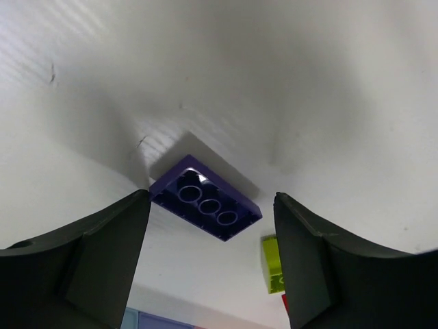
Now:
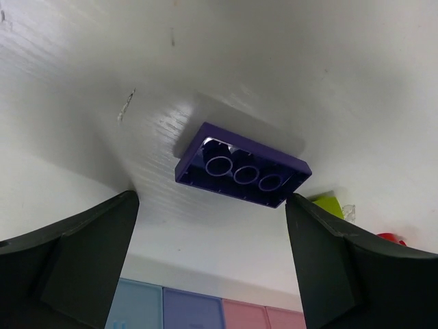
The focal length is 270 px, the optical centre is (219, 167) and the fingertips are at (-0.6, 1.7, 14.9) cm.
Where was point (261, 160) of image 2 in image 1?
[225, 196]
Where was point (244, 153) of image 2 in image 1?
[214, 187]
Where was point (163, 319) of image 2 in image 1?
out of view
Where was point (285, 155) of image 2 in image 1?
[243, 197]
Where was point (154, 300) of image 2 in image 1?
[130, 324]
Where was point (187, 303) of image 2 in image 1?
out of view
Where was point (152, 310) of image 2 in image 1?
out of view
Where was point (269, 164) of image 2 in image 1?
[231, 201]
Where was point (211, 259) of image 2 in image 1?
[187, 285]
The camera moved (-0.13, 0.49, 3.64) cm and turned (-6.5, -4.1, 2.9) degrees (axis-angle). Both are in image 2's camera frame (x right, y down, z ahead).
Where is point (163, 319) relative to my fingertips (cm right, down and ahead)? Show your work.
In image 1: out of view, so can't triangulate
Depth ≈ 22.4 cm
Right of the camera = (x − centre x) × depth / focal length = (163 − 219) × 22.4 / 270 = -4.6 cm
Down from the camera = (y − centre y) × depth / focal length = (319 − 167) × 22.4 / 270 = 12.6 cm
Offset = (right, down, depth) − fingertips = (-4.6, 12.6, 22.4) − (-0.6, 1.7, 14.9) = (-4.0, 10.9, 7.5) cm
Is that point where the fingertips would close? no
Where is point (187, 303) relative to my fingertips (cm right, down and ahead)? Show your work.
In image 1: out of view, so can't triangulate
Depth ≈ 25.1 cm
Right of the camera ≈ -2.9 cm
Down from the camera ≈ 12.8 cm
Offset = (right, down, depth) − fingertips = (-2.9, 12.8, 25.1) − (-0.6, 1.7, 14.9) = (-2.3, 11.1, 10.2) cm
Is that point where the fingertips would close? no
